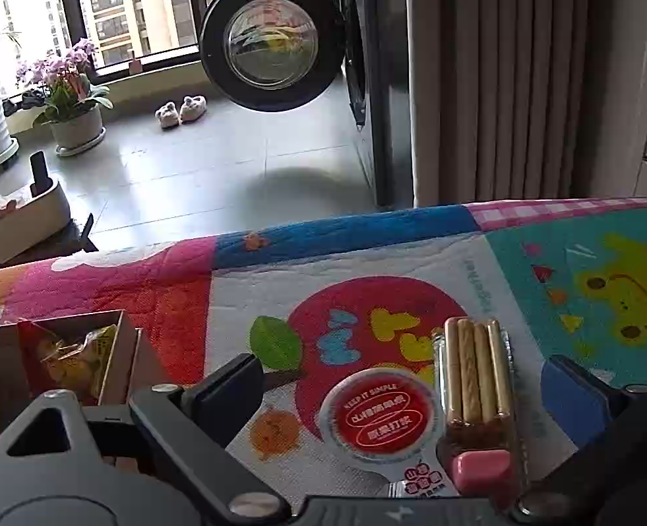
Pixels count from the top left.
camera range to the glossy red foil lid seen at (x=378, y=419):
23.1 centimetres
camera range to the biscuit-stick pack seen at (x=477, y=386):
22.8 centimetres
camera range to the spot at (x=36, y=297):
36.2 centimetres
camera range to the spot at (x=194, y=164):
178.9 centimetres
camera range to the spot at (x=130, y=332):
24.2 centimetres
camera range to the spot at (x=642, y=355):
24.2 centimetres
